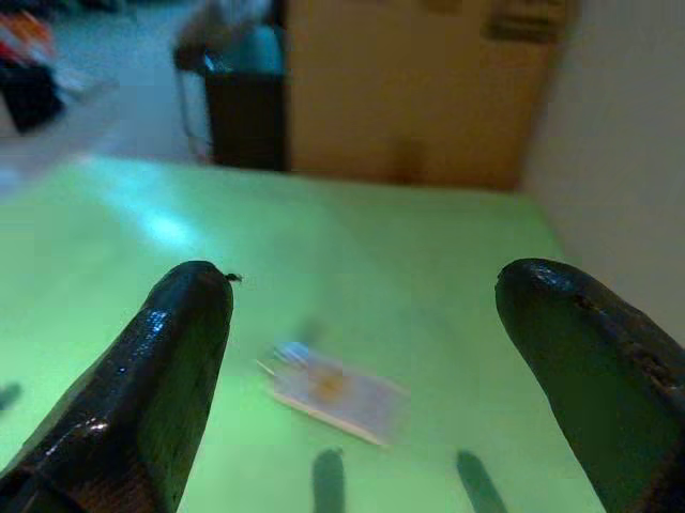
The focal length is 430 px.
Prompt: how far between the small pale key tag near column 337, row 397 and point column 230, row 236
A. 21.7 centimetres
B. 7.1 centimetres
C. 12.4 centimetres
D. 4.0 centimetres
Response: A. 21.7 centimetres

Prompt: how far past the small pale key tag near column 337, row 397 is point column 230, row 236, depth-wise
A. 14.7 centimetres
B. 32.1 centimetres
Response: A. 14.7 centimetres

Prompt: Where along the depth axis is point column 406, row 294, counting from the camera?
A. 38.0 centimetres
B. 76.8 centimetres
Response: A. 38.0 centimetres

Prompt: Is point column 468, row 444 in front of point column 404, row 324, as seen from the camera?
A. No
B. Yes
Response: B. Yes

